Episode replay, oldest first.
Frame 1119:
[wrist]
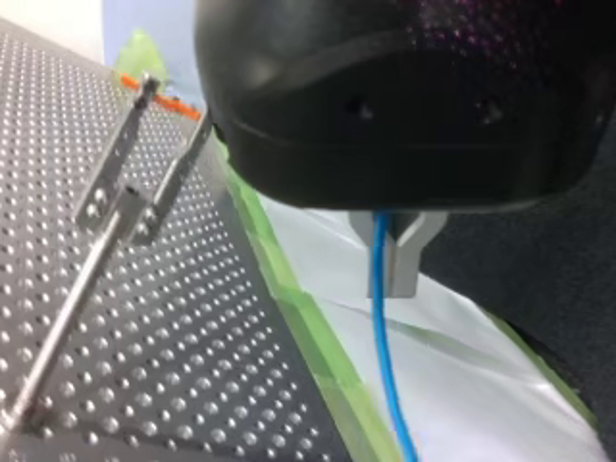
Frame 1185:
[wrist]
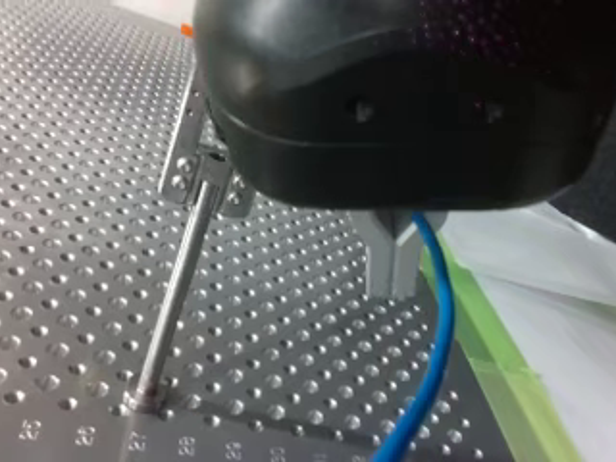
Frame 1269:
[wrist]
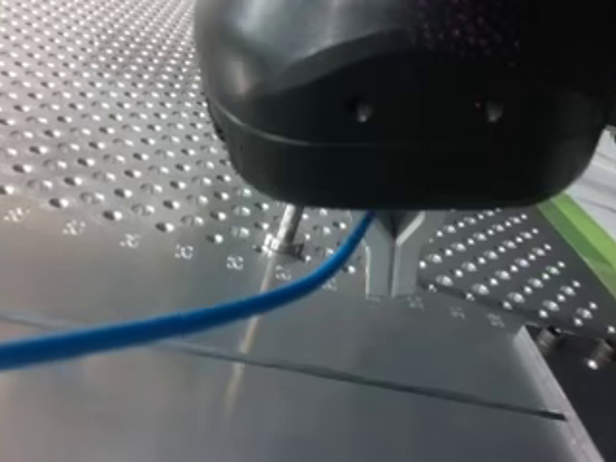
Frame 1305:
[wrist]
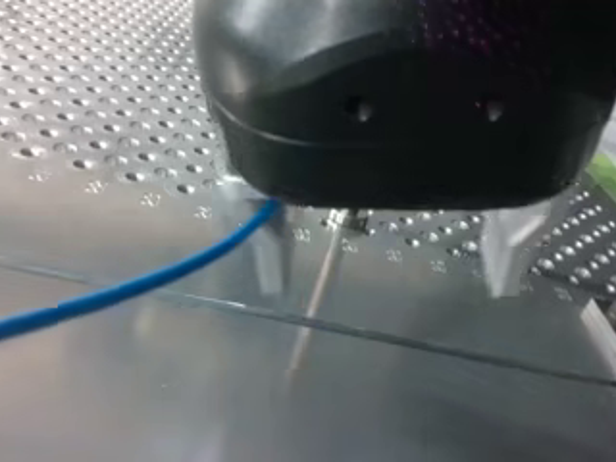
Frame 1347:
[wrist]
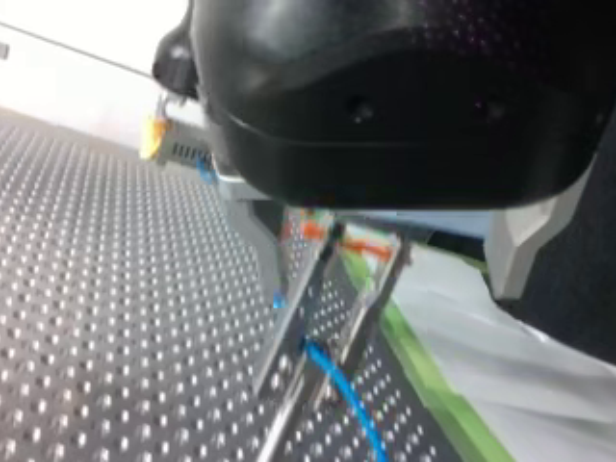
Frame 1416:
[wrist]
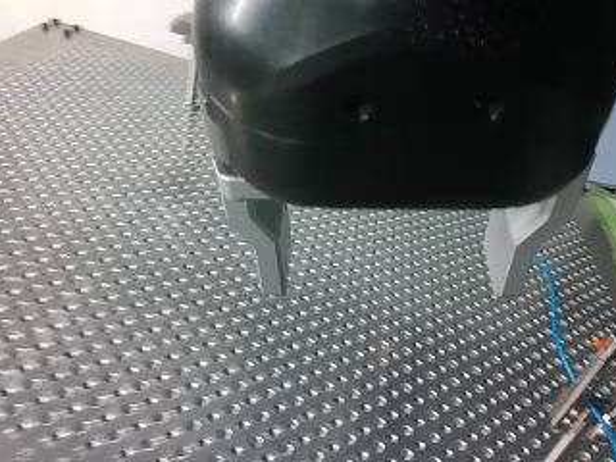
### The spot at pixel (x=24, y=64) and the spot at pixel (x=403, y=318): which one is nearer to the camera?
The closer one is the spot at pixel (x=403, y=318).

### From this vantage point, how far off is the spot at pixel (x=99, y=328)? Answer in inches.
Roughly 16.5 inches from the viewpoint.

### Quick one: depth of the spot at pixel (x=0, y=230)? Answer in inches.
That's 18.8 inches.

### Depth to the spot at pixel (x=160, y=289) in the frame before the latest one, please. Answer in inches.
Somewhere near 18.0 inches.

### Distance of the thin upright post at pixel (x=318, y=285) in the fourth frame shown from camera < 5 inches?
No

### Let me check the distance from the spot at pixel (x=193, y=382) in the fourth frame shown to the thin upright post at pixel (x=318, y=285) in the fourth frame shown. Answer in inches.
I'd say 2.6 inches.

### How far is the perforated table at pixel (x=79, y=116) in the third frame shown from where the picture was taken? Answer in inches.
Around 12.2 inches.

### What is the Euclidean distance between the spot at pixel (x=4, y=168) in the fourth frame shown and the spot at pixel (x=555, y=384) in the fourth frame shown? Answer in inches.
approx 8.3 inches

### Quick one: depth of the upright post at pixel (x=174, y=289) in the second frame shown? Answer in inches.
9.2 inches, roughly.

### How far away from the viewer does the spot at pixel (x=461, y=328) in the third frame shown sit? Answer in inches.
Estimated at 9.7 inches.

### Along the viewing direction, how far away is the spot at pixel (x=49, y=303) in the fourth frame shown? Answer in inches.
Its depth is about 6.7 inches.

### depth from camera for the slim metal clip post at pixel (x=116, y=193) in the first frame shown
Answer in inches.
9.1 inches from the camera.

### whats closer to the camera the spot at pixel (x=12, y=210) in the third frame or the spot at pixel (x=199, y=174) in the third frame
The spot at pixel (x=12, y=210) in the third frame, it seems.

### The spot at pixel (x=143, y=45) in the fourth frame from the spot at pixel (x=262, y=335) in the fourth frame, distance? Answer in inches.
Straight line: 10.9 inches.

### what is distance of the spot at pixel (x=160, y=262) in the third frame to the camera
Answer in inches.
About 8.7 inches.

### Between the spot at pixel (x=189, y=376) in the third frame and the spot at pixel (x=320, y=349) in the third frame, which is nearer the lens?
The closer one is the spot at pixel (x=189, y=376) in the third frame.

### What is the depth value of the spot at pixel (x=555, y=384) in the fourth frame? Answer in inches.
I'd estimate 7.8 inches.

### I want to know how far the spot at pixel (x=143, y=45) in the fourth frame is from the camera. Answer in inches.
About 15.4 inches.

